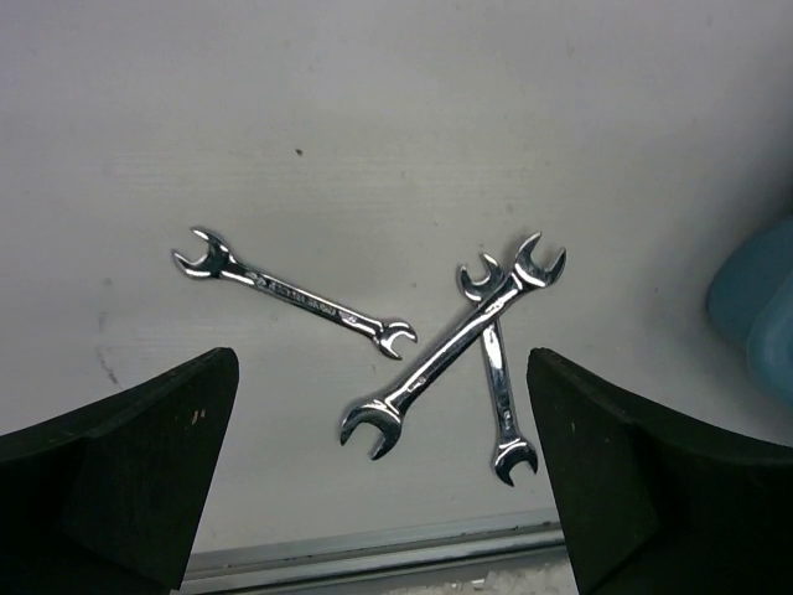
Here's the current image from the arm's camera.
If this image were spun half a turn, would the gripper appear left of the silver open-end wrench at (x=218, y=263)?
yes

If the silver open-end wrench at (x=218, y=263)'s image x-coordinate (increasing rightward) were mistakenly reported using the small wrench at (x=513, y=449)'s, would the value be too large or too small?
too large

